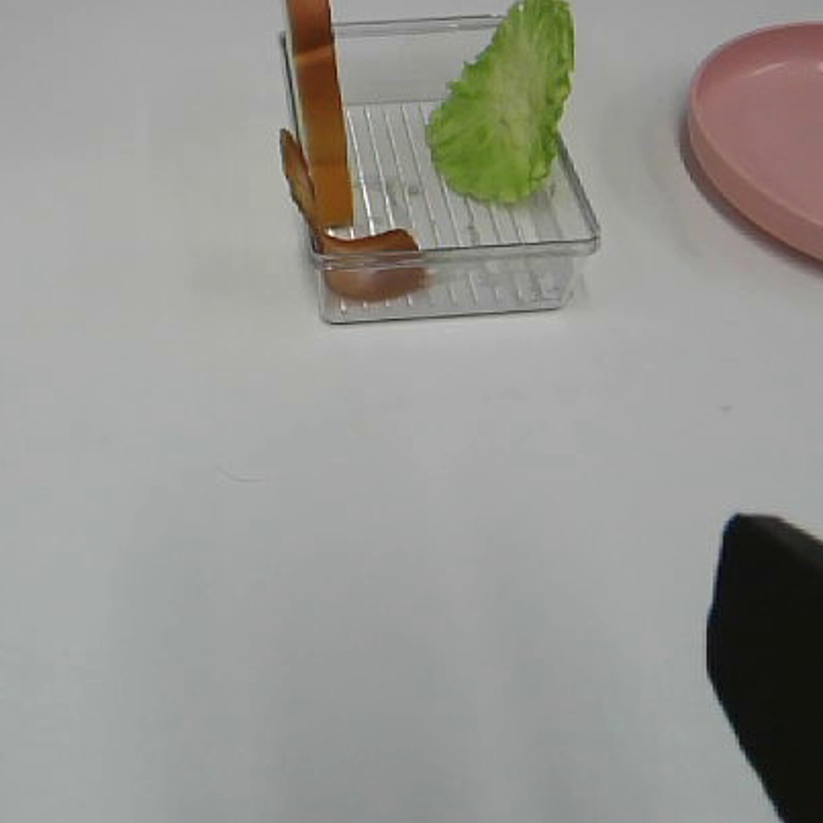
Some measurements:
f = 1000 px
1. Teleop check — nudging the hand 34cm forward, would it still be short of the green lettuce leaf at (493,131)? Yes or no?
yes
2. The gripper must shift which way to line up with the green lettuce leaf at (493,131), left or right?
right
